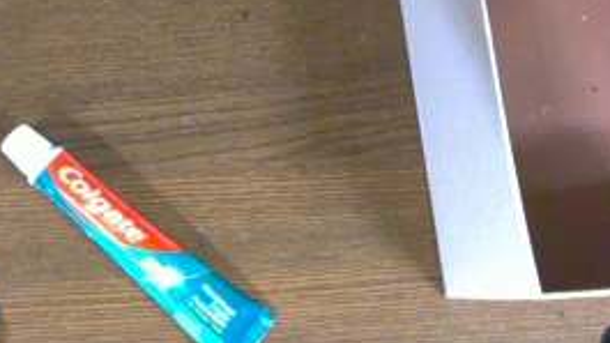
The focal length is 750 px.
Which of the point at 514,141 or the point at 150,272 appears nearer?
the point at 150,272

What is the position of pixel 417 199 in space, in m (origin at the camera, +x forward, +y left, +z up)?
(0.369, -0.053, -0.012)

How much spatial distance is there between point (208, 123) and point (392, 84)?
0.309ft

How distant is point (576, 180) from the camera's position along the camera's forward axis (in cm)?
38.3

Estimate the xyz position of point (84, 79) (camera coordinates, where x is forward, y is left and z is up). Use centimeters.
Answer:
(35.2, 10.7, 4.5)

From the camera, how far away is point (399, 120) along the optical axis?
375 millimetres

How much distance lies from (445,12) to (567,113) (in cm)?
10.3

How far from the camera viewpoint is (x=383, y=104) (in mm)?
375

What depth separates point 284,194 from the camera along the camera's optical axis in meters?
0.359

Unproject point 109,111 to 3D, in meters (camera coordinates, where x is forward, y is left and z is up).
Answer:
(0.351, 0.094, 0.029)

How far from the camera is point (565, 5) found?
0.398 m

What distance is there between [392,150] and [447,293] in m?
0.071

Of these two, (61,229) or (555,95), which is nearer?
(61,229)

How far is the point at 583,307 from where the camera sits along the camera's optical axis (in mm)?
374

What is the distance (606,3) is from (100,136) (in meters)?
0.271

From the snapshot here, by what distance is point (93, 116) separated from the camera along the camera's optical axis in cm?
35.0

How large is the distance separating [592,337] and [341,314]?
12.0 cm

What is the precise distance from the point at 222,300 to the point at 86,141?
0.321 ft

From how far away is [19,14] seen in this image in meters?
0.351

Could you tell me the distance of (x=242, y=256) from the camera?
0.351 metres

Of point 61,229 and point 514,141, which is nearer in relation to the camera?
point 61,229
